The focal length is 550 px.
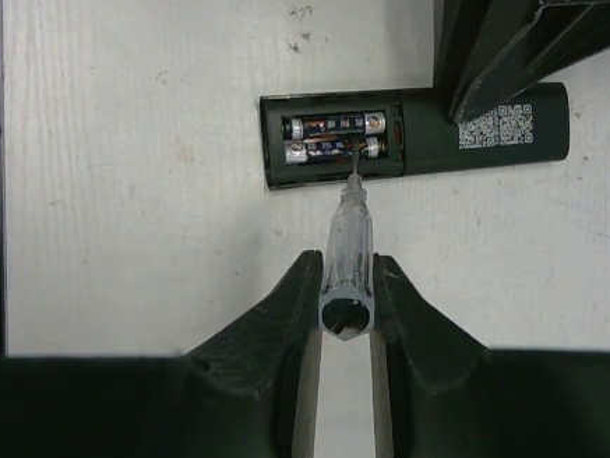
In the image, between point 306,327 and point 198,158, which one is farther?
point 198,158

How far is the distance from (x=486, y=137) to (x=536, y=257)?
7.3 cm

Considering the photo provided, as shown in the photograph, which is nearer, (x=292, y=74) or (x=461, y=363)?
(x=461, y=363)

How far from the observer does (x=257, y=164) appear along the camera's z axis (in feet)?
0.79

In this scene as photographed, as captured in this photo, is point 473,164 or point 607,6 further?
point 473,164

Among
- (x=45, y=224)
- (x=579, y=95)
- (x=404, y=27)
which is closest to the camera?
(x=45, y=224)

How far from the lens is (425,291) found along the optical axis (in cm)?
26.4

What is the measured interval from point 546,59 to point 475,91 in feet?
0.10

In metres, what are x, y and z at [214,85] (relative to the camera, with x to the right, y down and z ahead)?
(-0.038, -0.061, 0.235)

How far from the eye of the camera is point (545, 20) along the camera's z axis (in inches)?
7.63

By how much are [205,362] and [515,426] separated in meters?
0.05

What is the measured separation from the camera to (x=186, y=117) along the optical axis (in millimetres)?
233

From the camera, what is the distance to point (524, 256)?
10.84 inches

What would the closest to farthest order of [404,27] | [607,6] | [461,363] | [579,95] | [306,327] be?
[461,363] < [306,327] < [607,6] < [404,27] < [579,95]

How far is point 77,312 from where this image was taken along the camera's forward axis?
0.756ft

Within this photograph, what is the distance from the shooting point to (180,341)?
240 millimetres

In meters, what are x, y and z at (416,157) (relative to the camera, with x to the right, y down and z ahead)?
(0.051, -0.033, 0.244)

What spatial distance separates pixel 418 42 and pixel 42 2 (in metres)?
0.16

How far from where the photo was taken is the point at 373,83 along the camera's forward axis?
25.0cm

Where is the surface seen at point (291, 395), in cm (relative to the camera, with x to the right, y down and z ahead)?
(-0.2, 2.1, 7.0)

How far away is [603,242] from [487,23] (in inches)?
6.09

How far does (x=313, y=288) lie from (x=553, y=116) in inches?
7.75

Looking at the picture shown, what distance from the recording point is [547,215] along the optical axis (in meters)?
0.28
